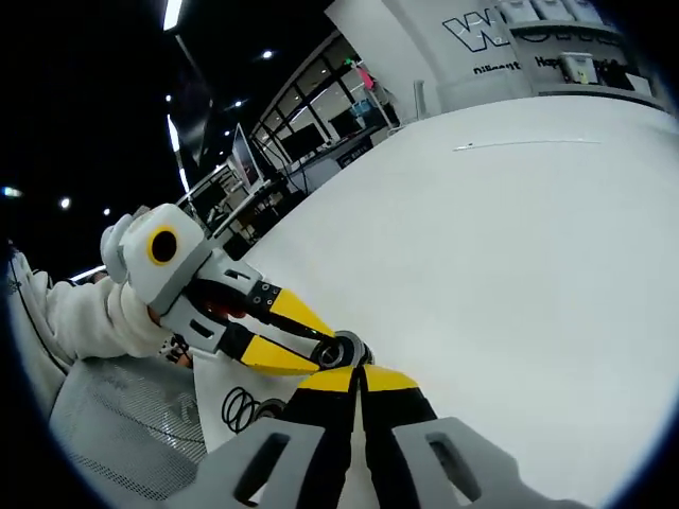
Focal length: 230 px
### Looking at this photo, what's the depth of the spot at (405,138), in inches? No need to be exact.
It's about 26 inches away.

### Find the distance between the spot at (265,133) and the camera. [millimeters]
Roughly 4483 millimeters from the viewpoint.

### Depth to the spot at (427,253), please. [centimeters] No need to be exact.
Looks like 19 centimeters.

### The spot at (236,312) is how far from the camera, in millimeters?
About 178 millimeters.

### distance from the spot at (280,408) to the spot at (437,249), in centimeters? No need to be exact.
roughly 17 centimeters

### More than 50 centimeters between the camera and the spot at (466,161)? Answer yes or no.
no

